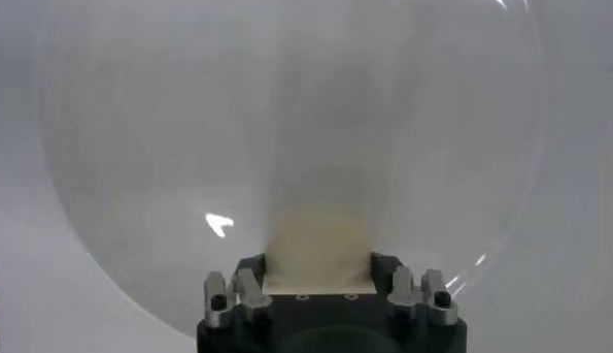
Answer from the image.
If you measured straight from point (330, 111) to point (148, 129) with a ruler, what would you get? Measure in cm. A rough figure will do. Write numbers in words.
twelve centimetres
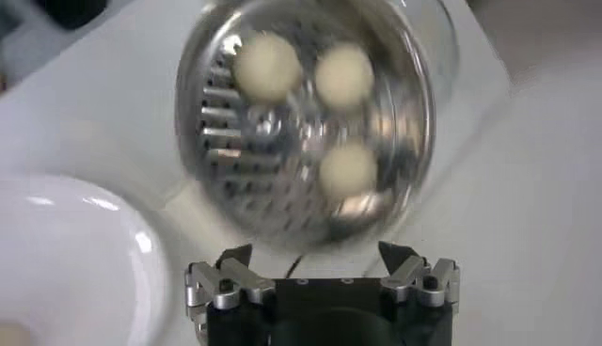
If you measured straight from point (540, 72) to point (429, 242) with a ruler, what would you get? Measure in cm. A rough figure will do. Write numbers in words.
forty-nine centimetres
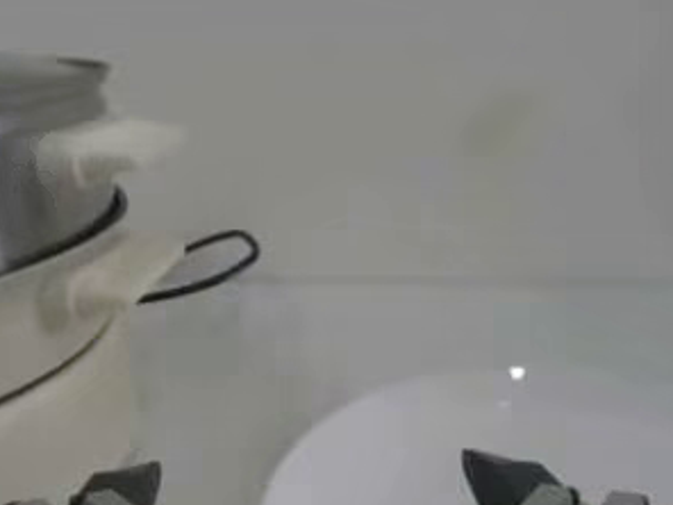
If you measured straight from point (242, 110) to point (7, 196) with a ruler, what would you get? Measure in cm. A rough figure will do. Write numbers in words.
thirty-nine centimetres
